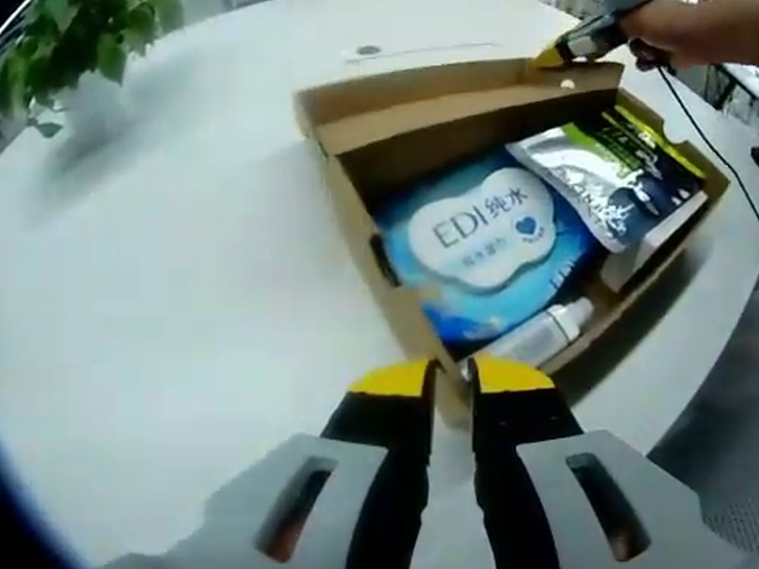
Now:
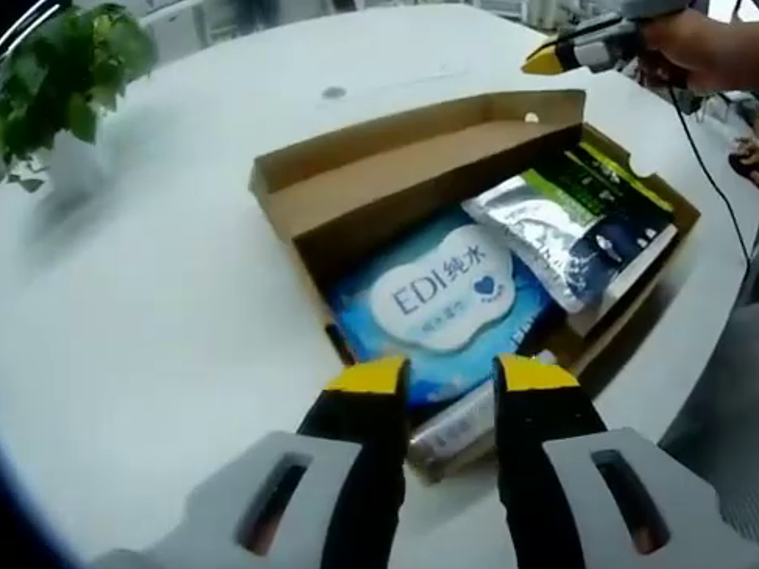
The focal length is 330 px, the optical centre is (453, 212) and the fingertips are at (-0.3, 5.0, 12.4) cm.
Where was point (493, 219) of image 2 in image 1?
[535, 162]
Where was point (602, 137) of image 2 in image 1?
[637, 103]
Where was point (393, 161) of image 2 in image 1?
[433, 108]
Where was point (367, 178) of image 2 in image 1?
[410, 116]
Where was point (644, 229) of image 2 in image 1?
[678, 190]
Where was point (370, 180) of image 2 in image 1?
[414, 116]
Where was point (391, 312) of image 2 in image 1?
[431, 244]
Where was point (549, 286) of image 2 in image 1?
[591, 226]
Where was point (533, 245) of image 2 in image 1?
[575, 189]
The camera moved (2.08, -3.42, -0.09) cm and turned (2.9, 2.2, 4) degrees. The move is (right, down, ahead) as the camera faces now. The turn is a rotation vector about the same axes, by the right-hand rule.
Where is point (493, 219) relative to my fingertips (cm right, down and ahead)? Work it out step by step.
Same point in image 1: (535, 162)
Lens distortion: small
With the camera's turn undone = (535, 162) rotated by (-2.9, -2.2, -4) degrees = (518, 174)
Shift in y = 174 − 219 = -45 px
Pixels from centre = 174 − 212 = -38 px
Depth = (focal length × move down − pixels from centre × move ahead) / shift = (330 × (-3.42) − (-38) × (-0.09)) / (-45) = (-1128.6 − 3.42) / (-45) = -1132.02 / (-45) = 25.2 cm
Right of the camera = (x − centre x) × depth / focal length = (493 − 453) × 25.2 / 330 = 3.1 cm
Down from the camera = (y − centre y) × depth / focal length = (219 − 212) × 25.2 / 330 = 0.5 cm
From the fingertips = (right, down, depth) − fingertips = (3.1, 0.5, 25.2) − (-0.3, 5.0, 12.4) = (3.4, -4.5, 12.8) cm
Would closing now pinch that exact spot? no
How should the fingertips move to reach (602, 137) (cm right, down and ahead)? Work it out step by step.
Same point in image 1: (637, 103)
Lens distortion: too large to triangulate
Estimated depth ≈ 29.8 cm
Right of the camera ≈ 14.8 cm
Down from the camera ≈ -7.4 cm
From the fingertips = (right, down, depth) − fingertips = (14.8, -7.4, 29.8) − (-0.3, 5.0, 12.4) = (15.1, -12.4, 17.4) cm
Would closing now pinch that exact spot? no
